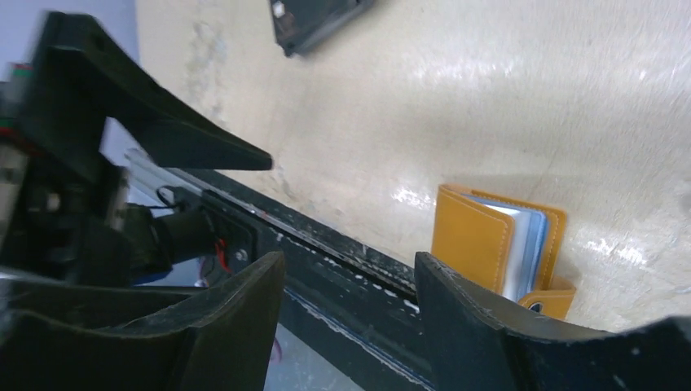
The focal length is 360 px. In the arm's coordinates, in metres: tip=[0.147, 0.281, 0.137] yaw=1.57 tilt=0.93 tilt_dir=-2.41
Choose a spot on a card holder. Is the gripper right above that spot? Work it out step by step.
Card holder: at (473, 228)
Spot straight below the gripper: (454, 221)
Offset right in the picture ≈ 0.015 m
Offset up in the picture ≈ -0.001 m
Picture right, in the arm's axes = (cos(yaw), sin(yaw)) = (cos(1.57), sin(1.57)) = (0.001, 1.000)
Picture up, in the arm's axes = (-sin(yaw), cos(yaw)) = (-1.000, 0.001)
Move = offset right * picture right + offset up * picture up = 0.015 * (0.001, 1.000) + (-0.001) * (-1.000, 0.001) = (0.001, 0.015) m
New position = tip + move = (0.147, 0.281) + (0.001, 0.015) = (0.148, 0.296) m
Distance to move = sqrt(0.001^2 + 0.015^2) = 0.015 m
Lined up (within 0.02 m)? 0.015 < 0.02, so yes
